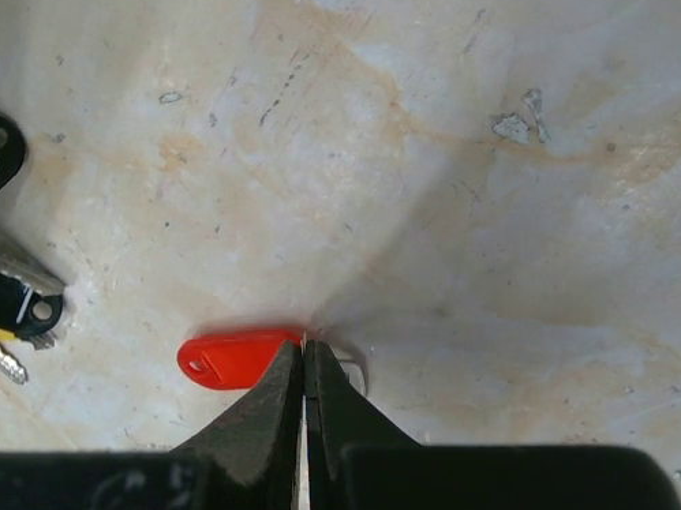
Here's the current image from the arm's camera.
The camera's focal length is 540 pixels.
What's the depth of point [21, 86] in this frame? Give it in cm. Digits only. 15
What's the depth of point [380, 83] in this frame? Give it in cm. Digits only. 12
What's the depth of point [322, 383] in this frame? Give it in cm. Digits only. 11
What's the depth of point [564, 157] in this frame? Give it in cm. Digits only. 12
